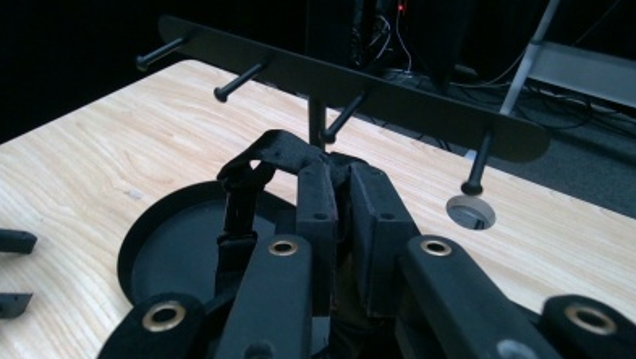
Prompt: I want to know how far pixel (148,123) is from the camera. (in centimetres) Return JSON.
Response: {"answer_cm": 49}

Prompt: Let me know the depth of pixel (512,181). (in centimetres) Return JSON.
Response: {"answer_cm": 40}

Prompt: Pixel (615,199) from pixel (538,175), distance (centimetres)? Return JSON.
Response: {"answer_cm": 25}

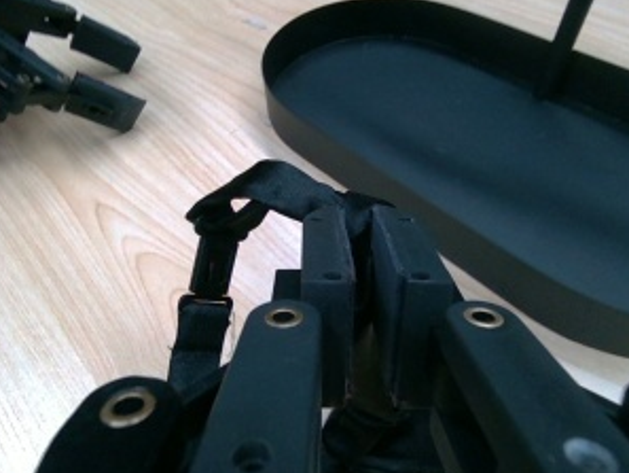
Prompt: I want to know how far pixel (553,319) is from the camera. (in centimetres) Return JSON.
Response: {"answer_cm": 19}

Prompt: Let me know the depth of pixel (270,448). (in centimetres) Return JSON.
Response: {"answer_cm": 5}

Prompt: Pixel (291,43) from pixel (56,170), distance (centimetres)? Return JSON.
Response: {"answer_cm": 17}

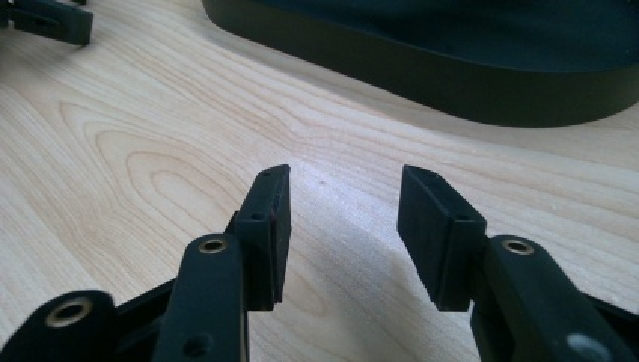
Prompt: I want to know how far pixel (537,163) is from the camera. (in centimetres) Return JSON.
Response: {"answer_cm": 13}

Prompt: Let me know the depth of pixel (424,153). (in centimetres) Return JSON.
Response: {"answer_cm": 14}

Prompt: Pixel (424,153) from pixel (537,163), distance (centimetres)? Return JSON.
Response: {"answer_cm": 4}

